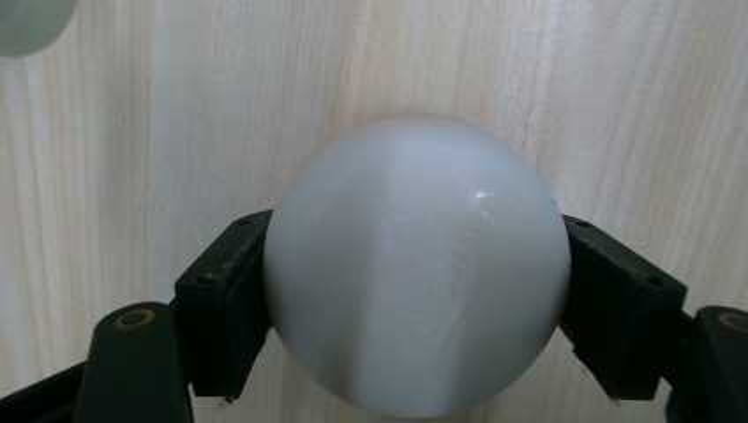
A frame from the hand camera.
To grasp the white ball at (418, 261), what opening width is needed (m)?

0.061

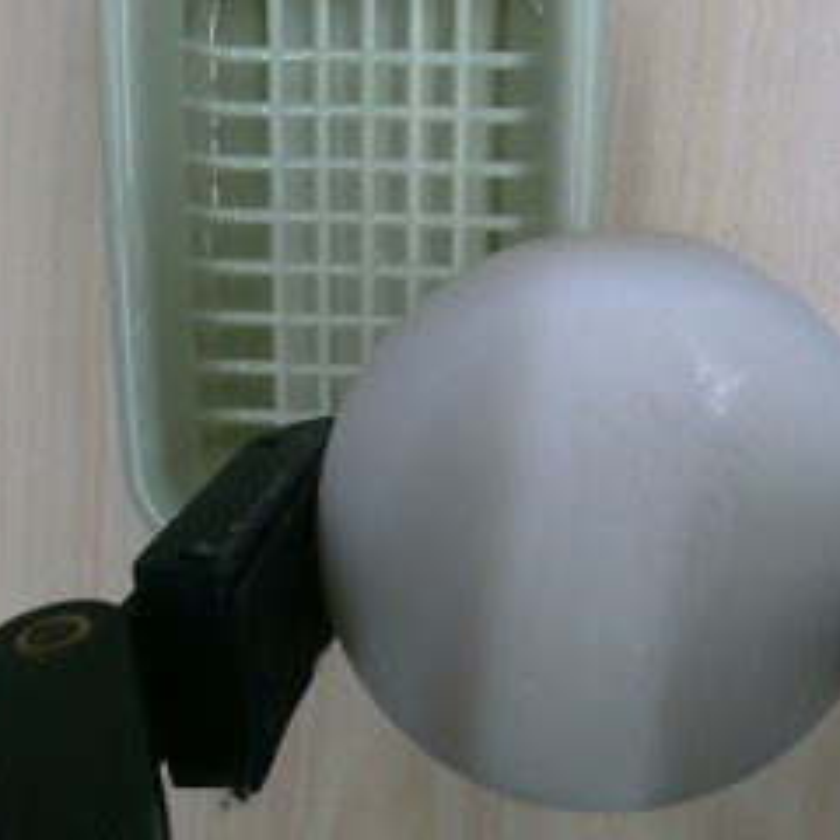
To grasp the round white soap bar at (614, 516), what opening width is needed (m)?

0.061

